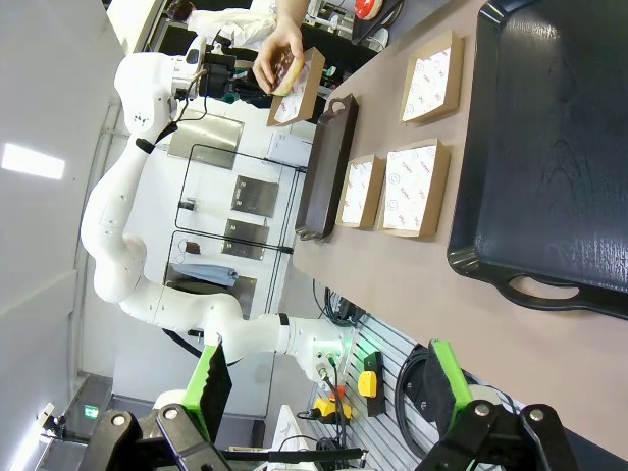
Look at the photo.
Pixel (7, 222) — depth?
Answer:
1.83 meters
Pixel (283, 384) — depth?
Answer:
3.74 meters
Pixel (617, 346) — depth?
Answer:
0.21 meters
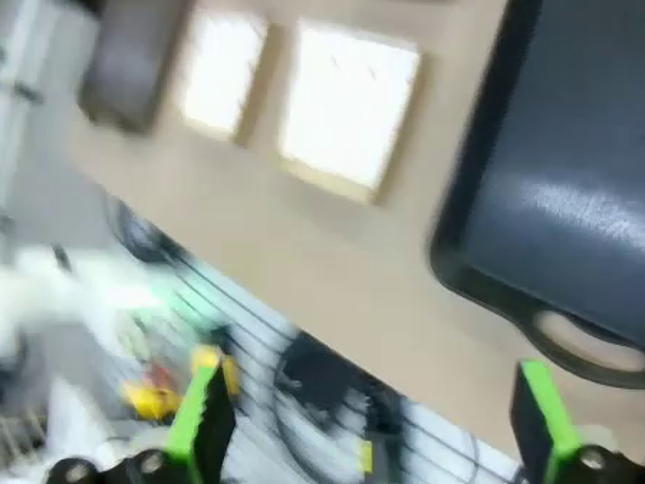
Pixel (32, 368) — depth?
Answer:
3.22 meters
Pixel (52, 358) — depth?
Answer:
2.94 meters
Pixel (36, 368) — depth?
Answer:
3.14 meters
